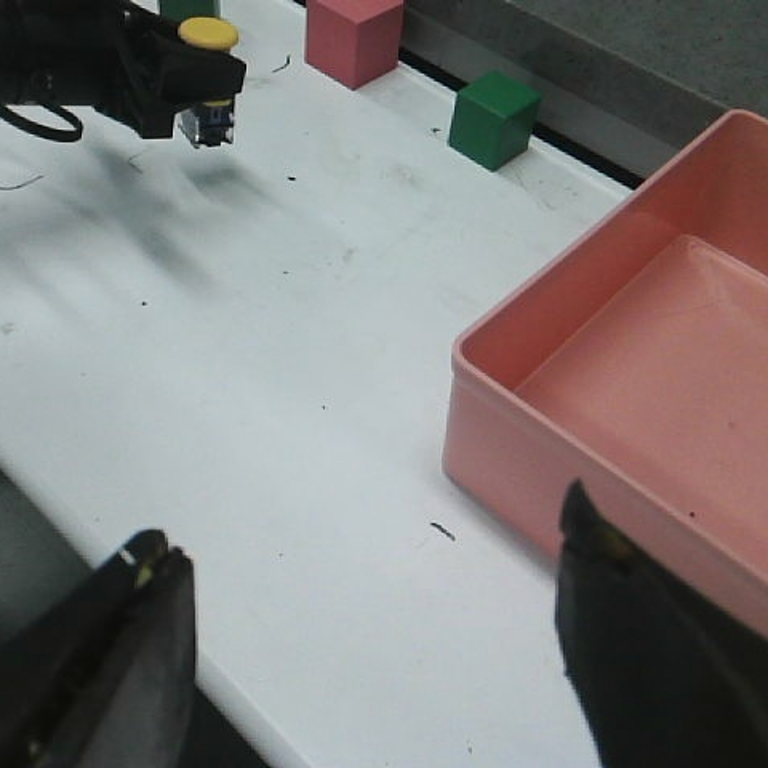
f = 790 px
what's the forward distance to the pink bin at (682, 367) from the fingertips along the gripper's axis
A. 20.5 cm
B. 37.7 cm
B. 37.7 cm

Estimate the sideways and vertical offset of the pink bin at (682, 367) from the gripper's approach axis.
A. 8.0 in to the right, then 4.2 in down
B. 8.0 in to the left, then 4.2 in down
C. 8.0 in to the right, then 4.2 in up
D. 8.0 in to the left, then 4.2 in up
A. 8.0 in to the right, then 4.2 in down

